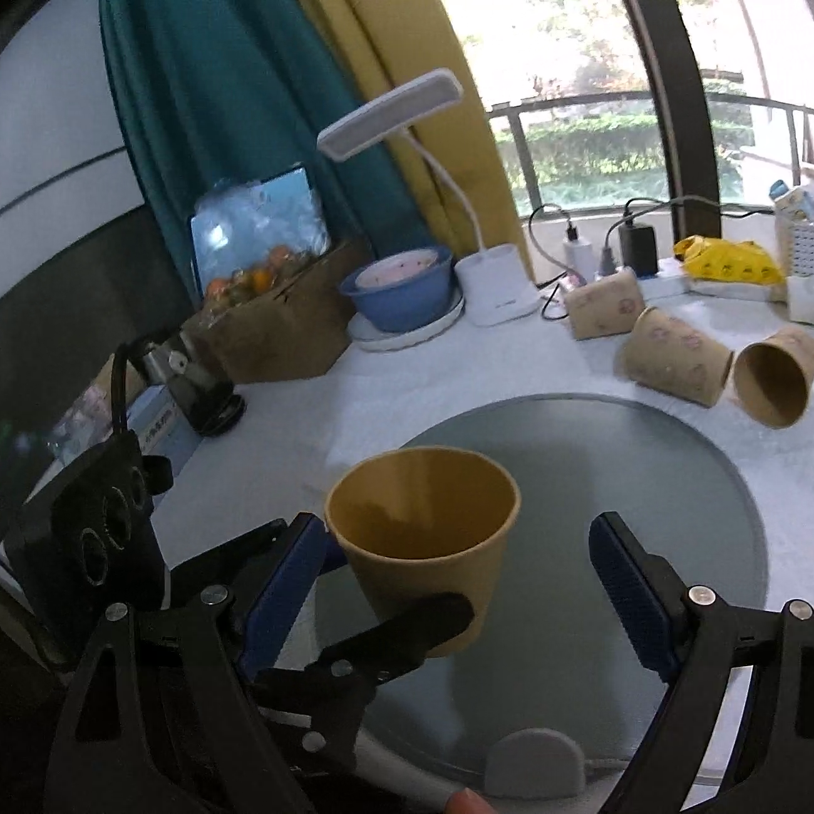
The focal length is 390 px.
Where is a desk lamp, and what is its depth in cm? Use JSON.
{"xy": [499, 292], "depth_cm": 51.1}
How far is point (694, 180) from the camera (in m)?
0.410
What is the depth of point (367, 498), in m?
0.157
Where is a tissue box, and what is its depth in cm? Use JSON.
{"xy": [165, 433], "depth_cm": 41.1}
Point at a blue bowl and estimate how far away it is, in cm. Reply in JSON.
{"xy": [401, 306], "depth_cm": 48.8}
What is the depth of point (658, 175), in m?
1.483
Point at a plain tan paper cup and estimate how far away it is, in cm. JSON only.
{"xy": [666, 354], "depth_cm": 28.1}
